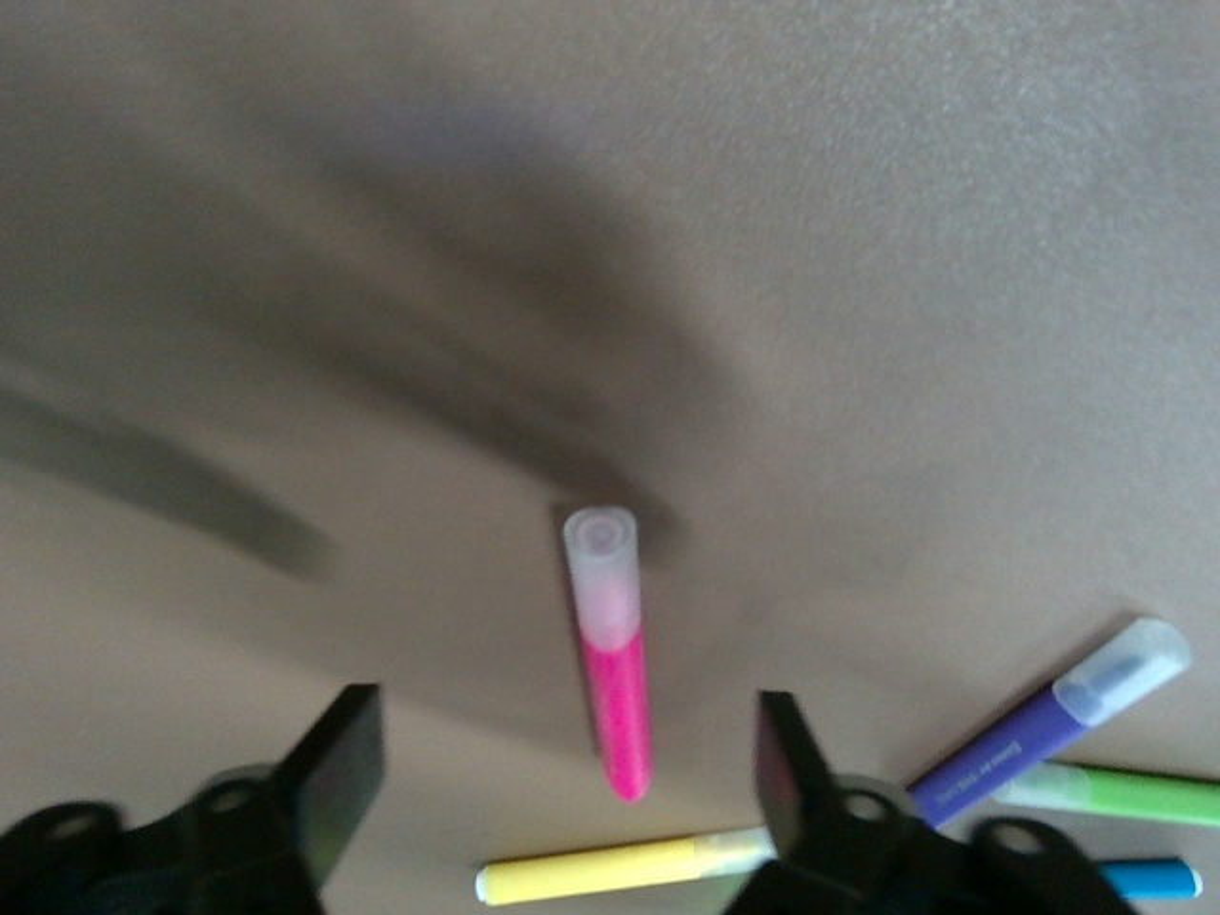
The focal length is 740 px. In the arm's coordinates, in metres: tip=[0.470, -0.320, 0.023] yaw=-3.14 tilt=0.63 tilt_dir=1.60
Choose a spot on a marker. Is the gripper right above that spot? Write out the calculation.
Marker: at (1146, 656)
Spot straight below the gripper: (571, 622)
Offset right in the picture: about 0.155 m
Offset up in the picture: about -0.018 m
Picture right, in the arm's axes = (cos(yaw), sin(yaw)) = (cos(-3.14), sin(-3.14)) = (-1.000, -0.002)
Picture up, in the arm's axes = (-sin(yaw), cos(yaw)) = (0.002, -1.000)
Move = offset right * picture right + offset up * picture up = 0.155 * (-1.000, -0.002) + (-0.018) * (0.002, -1.000) = (-0.155, 0.018) m
Goal = tip + move = (0.470, -0.320) + (-0.155, 0.018) = (0.315, -0.302) m
Distance to move = sqrt((-0.155)^2 + 0.018^2) = 0.156 m
Lined up (within 0.02 m)? 0.156 >= 0.02, so no
